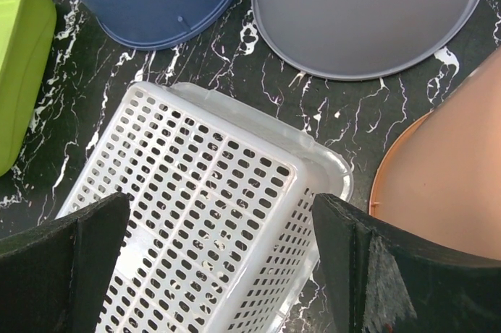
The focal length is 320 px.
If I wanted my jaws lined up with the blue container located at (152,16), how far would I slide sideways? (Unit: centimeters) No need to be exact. I need to move sideways to line up with the blue container, and the move is 9 centimeters left.
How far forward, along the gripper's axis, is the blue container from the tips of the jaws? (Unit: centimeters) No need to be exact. The fingertips would come level with the blue container after a forward move of 30 centimeters.
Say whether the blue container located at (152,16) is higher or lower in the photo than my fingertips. The blue container located at (152,16) is higher in the photo.
